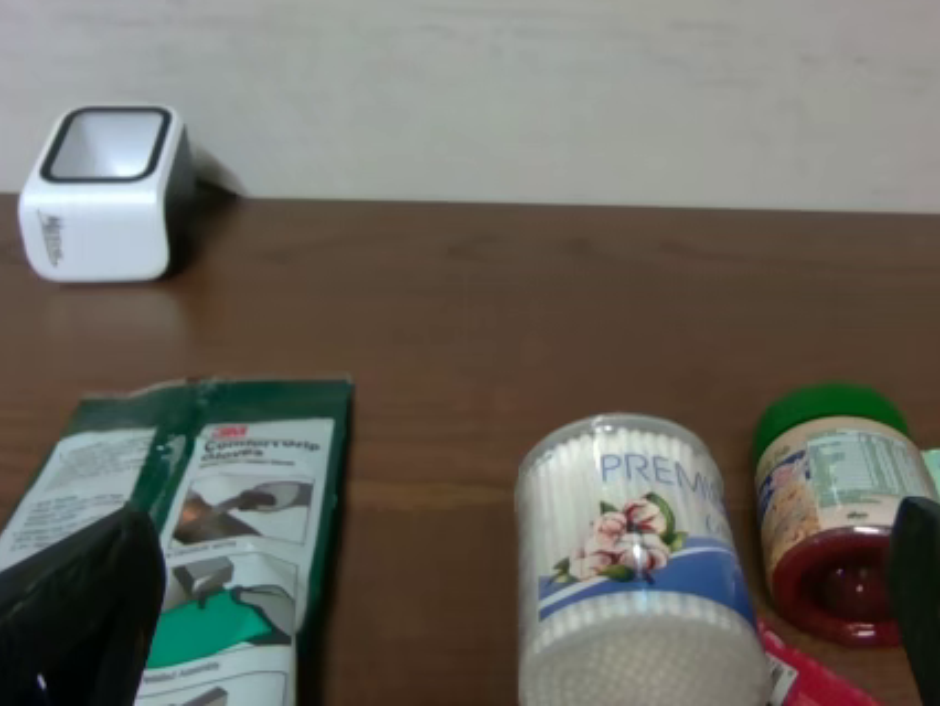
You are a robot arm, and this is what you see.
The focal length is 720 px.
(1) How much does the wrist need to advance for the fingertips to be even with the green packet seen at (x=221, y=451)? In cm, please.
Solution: 19.2 centimeters
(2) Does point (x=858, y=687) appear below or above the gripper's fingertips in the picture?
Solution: below
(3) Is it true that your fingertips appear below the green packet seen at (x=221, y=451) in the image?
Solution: yes
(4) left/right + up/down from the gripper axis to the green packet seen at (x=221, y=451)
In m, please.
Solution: 0.132 meters left, then 0.122 meters down
